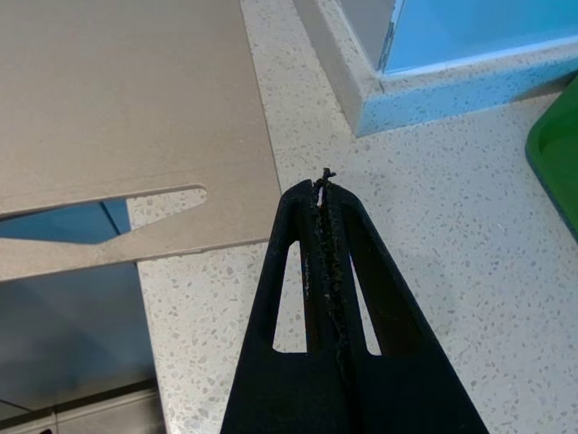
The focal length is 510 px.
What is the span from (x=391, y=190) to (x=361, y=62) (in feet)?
0.296

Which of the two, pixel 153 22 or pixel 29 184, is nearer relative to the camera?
pixel 29 184

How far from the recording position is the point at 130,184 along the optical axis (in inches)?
13.71

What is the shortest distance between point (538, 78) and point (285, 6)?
8.35 inches

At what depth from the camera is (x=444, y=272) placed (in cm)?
33.1

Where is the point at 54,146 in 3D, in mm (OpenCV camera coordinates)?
(-169, -51, 360)

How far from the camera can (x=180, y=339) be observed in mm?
302

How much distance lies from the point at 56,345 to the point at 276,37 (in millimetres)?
503

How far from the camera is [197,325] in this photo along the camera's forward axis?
306 mm

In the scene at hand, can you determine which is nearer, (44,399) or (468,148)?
(468,148)

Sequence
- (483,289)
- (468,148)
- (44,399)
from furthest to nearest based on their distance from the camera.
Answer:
(44,399) > (468,148) > (483,289)

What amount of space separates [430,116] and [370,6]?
0.316 ft

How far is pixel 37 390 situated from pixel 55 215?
0.618 meters

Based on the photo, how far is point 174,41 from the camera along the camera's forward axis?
41.3cm

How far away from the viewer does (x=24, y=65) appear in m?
0.394

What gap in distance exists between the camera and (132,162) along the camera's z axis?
357 mm

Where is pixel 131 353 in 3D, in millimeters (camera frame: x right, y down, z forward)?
(-249, 215, 794)

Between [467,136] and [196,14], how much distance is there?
243 millimetres

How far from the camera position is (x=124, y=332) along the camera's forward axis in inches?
27.37

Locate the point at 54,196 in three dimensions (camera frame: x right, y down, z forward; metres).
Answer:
(-0.160, -0.014, 0.342)

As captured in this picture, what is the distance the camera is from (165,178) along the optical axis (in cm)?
35.1

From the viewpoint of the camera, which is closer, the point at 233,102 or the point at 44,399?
the point at 233,102

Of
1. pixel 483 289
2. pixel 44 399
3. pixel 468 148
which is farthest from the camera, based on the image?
pixel 44 399
